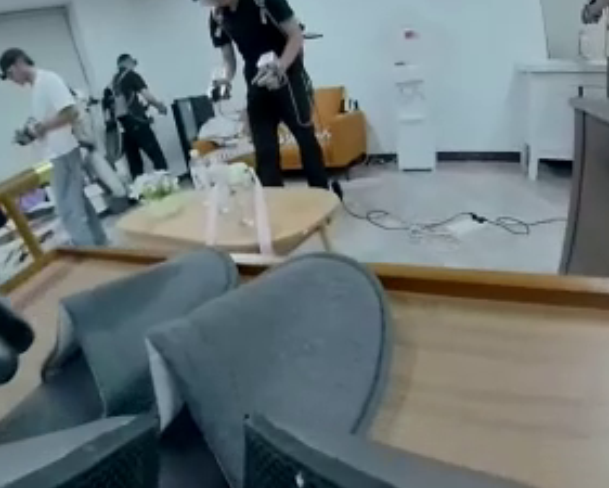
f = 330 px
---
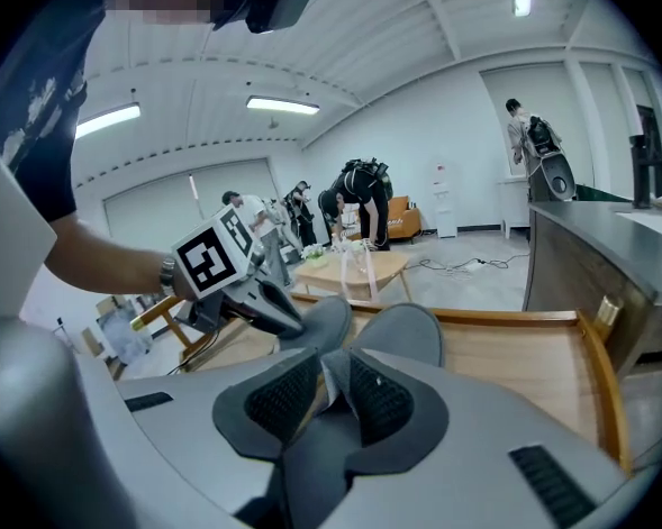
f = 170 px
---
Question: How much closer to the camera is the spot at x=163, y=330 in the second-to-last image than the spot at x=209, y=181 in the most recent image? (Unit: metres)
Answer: 2.62 meters

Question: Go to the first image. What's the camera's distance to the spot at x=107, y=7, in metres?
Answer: around 2.91 meters

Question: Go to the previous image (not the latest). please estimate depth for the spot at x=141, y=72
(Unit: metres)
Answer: around 3.44 meters

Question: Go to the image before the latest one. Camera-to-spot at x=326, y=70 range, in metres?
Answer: around 3.00 meters

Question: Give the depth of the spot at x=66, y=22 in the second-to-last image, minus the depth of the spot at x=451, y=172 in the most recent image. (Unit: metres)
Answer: 0.52 meters

